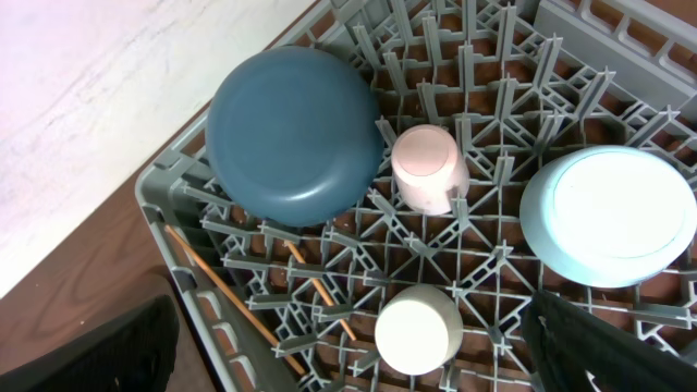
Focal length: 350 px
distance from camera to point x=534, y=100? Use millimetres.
380 millimetres
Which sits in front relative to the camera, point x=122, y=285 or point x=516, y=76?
point x=516, y=76
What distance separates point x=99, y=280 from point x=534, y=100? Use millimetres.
648 millimetres
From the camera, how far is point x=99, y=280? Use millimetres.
539 millimetres
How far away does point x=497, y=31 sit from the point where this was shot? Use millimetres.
406 millimetres
